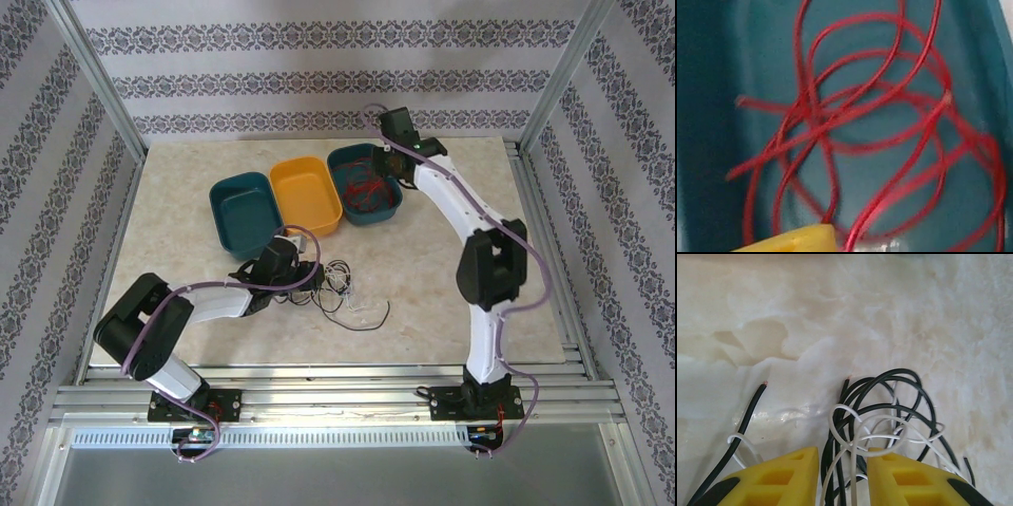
- Camera distance of the teal tray @ [989, 17]?
- 209 millimetres
- Give me the range from the camera to the point at [812, 233].
- 90 millimetres
- What's the depth to the point at [758, 52]?
- 297 millimetres
- Find the distance between the point at [981, 199] and the camera.
- 255 millimetres
- what depth is the point at [848, 64] at
- 283 millimetres
- If I'm looking through this camera, how far away is the point at [812, 244]?
- 85 millimetres
